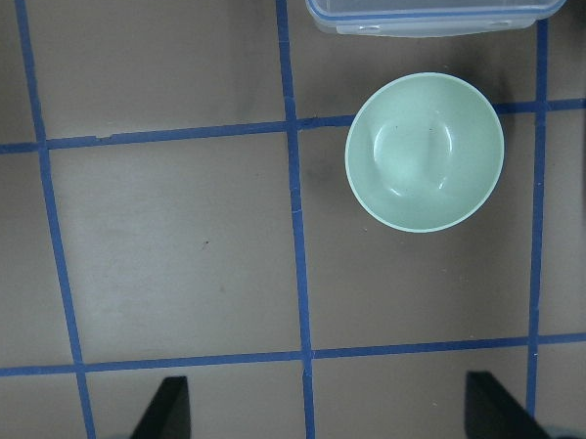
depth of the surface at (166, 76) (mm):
428
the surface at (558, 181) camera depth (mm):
442
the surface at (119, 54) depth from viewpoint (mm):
425
